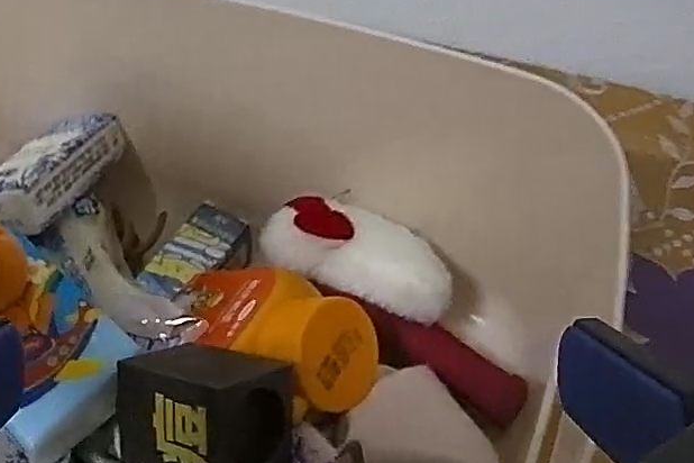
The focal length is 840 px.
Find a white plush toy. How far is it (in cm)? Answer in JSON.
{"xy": [348, 247], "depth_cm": 28.9}
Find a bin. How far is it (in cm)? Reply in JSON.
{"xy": [242, 106], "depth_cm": 32.3}
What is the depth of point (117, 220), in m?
0.354
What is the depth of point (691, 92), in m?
0.427
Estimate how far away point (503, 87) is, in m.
0.272
